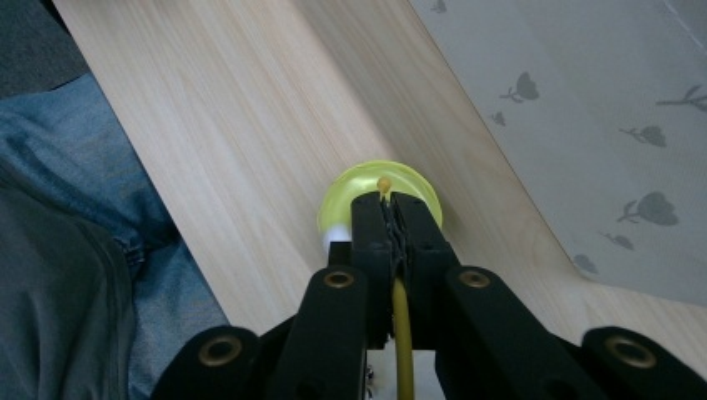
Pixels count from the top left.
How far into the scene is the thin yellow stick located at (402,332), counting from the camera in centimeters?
7.5 centimetres

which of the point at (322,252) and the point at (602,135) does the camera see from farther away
the point at (322,252)

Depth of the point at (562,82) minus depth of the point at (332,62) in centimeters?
-11.9 centimetres

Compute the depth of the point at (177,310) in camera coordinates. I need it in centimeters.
32.3 centimetres

